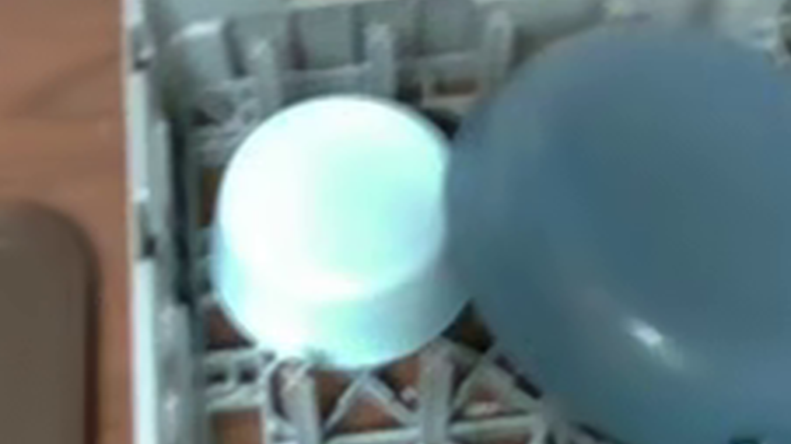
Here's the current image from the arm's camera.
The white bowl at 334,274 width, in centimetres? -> 9.2
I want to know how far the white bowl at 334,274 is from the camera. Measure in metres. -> 0.443
